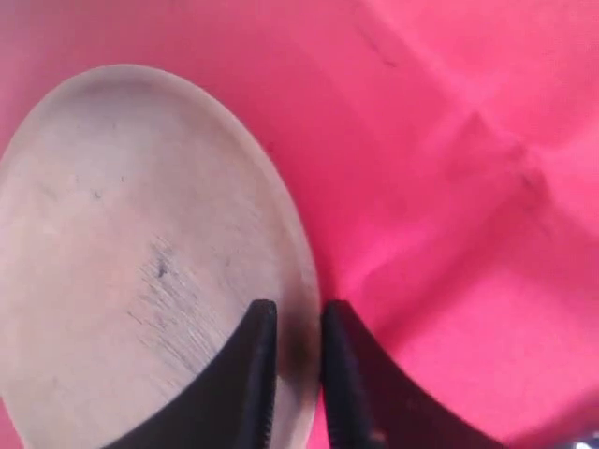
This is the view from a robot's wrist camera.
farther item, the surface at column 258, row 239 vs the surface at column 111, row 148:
the surface at column 111, row 148
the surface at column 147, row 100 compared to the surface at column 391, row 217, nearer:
the surface at column 391, row 217
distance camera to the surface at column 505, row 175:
10.4cm
